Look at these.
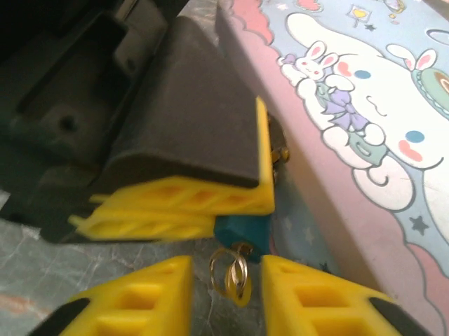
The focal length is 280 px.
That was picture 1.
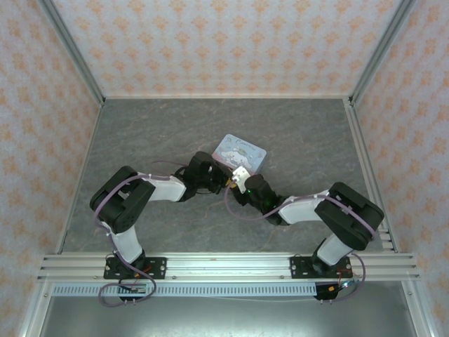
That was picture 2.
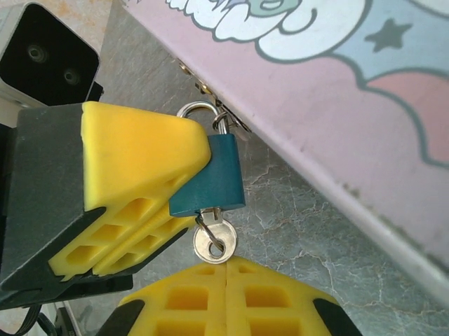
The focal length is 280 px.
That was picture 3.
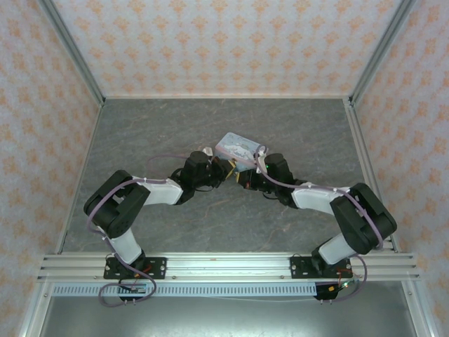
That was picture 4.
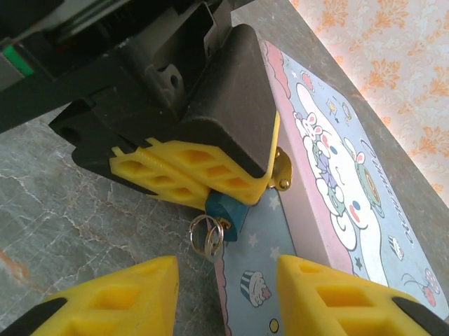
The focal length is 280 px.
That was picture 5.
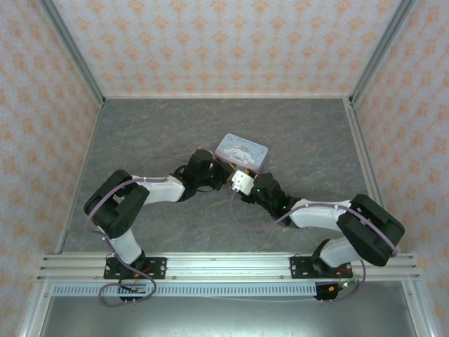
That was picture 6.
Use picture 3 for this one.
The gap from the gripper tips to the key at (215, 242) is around 13 mm.
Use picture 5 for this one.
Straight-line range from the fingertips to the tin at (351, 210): 86 mm.
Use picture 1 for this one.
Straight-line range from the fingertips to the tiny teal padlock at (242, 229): 15 mm.
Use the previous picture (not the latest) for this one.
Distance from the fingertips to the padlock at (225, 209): 23 mm.
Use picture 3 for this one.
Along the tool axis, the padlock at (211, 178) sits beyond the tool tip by 8 mm.
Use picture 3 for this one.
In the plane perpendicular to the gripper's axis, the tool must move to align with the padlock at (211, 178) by 5 mm left and 31 mm up.
